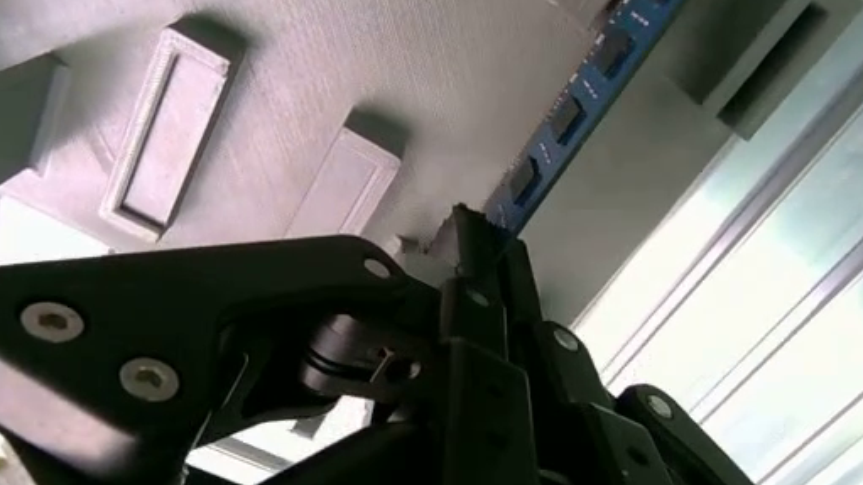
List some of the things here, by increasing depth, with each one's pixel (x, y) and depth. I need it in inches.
- gray slotted block: [195, 65]; 6.3 in
- gray slotted block: [357, 173]; 6.8 in

